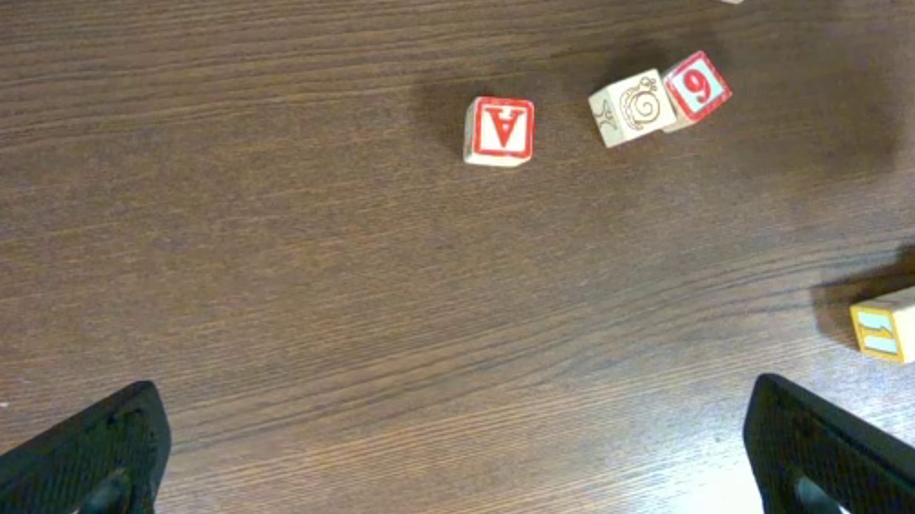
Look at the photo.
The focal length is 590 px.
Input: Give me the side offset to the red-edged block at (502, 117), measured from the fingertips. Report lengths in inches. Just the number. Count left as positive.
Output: -0.8
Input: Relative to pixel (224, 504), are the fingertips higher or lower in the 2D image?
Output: higher
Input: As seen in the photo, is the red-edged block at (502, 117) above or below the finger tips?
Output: above
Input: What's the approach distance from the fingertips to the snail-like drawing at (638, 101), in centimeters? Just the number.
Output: 22.8
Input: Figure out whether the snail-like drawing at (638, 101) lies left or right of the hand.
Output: right
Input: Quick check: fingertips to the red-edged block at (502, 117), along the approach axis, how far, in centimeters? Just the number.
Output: 21.2
